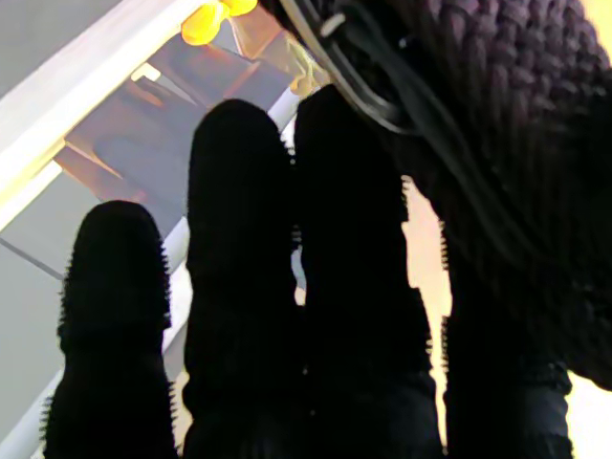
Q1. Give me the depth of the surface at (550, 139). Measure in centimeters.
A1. The camera sees the surface at (550, 139) at a depth of 7.8 cm.

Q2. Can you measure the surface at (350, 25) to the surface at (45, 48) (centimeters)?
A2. The surface at (350, 25) and the surface at (45, 48) sit about 43.9 cm from each other.

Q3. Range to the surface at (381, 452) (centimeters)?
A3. The estimated depth of the surface at (381, 452) from the camera is 9.3 cm.

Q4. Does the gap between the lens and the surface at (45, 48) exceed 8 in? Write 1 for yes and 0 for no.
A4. 1

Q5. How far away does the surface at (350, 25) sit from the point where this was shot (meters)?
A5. Measured from the camera, the surface at (350, 25) is 0.090 m away.

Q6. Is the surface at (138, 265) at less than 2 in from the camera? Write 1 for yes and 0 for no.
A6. 0

